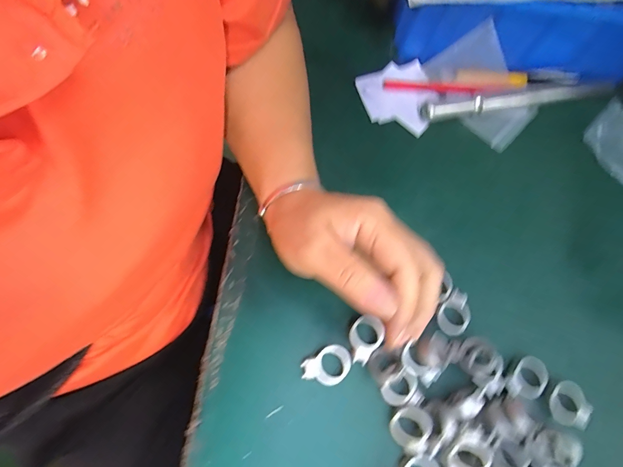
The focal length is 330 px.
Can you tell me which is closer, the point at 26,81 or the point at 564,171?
the point at 26,81

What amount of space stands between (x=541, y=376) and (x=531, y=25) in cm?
31.4

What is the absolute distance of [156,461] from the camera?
0.31 metres

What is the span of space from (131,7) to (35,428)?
34.5 centimetres

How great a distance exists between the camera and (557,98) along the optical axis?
0.37 metres

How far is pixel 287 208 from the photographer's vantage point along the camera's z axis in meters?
0.21

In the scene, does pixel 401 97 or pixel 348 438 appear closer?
pixel 348 438

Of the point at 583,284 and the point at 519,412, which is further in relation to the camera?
the point at 583,284

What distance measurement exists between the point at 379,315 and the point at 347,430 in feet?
0.43

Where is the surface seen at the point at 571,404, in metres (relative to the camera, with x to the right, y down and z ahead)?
(0.199, 0.131, 0.256)

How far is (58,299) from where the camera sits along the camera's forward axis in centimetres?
19.8

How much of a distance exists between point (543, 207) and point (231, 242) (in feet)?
0.98

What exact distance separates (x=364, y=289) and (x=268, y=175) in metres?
0.11

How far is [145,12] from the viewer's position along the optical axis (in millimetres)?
154

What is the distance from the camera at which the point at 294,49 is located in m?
0.30

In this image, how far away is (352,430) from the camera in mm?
250

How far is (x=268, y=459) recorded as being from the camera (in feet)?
0.81

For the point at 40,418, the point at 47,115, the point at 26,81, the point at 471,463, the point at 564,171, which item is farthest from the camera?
the point at 564,171

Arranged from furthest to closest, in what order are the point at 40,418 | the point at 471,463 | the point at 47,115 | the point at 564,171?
the point at 564,171
the point at 40,418
the point at 471,463
the point at 47,115

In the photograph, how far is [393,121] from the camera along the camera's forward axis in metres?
0.35

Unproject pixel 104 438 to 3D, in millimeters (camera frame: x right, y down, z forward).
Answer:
(-191, 189, 308)

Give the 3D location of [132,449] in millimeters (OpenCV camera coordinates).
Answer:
(-167, 202, 311)

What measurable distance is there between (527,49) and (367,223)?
31.0 centimetres
